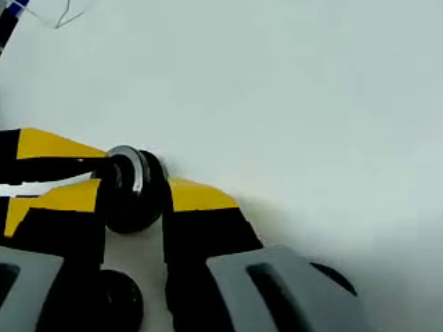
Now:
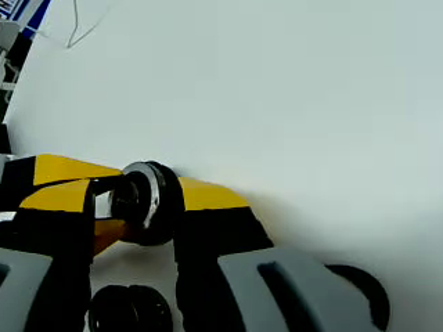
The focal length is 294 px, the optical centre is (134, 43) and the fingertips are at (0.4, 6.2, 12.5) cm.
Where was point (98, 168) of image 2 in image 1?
[83, 147]
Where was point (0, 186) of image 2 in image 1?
out of view
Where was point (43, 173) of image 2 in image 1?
[27, 147]
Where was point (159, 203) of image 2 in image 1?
[141, 188]
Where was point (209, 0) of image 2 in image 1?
out of view
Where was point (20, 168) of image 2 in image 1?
[2, 139]
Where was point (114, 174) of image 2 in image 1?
[98, 156]
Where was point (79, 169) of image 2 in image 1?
[65, 147]
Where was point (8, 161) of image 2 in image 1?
out of view
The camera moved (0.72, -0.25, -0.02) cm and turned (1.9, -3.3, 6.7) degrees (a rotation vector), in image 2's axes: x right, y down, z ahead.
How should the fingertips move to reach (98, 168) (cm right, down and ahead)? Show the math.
In image 1: (83, 147)
Lens distortion: noticeable, but triangulation still works here
With the camera's turn undone = (83, 147) rotated by (-1.9, 3.3, -6.7) degrees = (113, 162)
Shift in x = 113 - 98 = 15 px
Pixels from centre = 113 - 134 = -21 px
Depth = (focal length × move right - pixels from centre × move ahead) / shift = (294 × 0.72 - (-21) × (-0.02)) / 15 = (211.68 - 0.42) / 15 = 211.26 / 15 = 14.1 cm
Right of the camera ≈ -1.8 cm
Down from the camera ≈ 6.5 cm
Offset = (right, down, depth) - fingertips = (-1.8, 6.5, 14.1) - (0.4, 6.2, 12.5) = (-2.2, 0.3, 1.6) cm
If I closed now, would that point be between the fingertips? no
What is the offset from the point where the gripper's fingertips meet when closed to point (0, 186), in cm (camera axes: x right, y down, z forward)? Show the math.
In image 1: out of view, so can't triangulate
Depth by eye ≈ 13.3 cm
Right of the camera ≈ -7.2 cm
Down from the camera ≈ 7.7 cm
Offset = (right, down, depth) - fingertips = (-7.2, 7.7, 13.3) - (0.4, 6.2, 12.5) = (-7.6, 1.5, 0.8) cm
If I closed now, would that point be between the fingertips? no
